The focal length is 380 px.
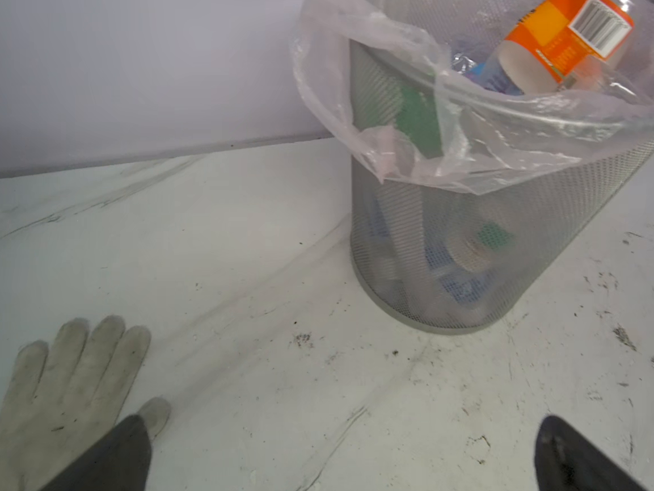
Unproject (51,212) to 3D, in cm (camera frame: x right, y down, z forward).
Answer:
(-36.1, -4.2, 52.2)

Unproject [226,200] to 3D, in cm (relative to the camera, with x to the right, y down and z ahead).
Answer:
(-13.7, -6.0, 53.3)

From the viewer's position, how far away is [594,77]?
26.2cm

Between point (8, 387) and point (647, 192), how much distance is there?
0.82 meters

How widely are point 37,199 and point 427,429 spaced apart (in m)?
0.56

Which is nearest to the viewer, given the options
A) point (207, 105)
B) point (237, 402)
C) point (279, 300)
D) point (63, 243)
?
point (237, 402)

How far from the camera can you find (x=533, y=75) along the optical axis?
0.29 meters

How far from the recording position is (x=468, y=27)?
0.37 meters

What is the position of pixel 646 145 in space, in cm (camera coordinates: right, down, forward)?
(16.7, -4.9, 18.8)

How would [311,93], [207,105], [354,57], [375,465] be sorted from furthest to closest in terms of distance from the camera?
[207,105]
[375,465]
[311,93]
[354,57]

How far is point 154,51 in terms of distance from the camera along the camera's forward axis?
0.50 metres

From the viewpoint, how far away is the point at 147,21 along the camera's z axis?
1.536 ft

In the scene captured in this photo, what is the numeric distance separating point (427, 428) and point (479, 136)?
28.1 centimetres

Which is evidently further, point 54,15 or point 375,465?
point 54,15

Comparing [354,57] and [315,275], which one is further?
[315,275]

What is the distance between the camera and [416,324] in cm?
41.7

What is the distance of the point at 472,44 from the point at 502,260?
225 mm

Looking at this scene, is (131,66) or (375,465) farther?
(131,66)

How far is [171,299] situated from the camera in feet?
1.47

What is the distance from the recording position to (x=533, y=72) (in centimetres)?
28.7

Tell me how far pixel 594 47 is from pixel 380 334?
1.013 feet

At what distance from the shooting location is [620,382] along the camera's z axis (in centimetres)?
38.7

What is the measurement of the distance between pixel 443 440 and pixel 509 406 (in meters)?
0.07
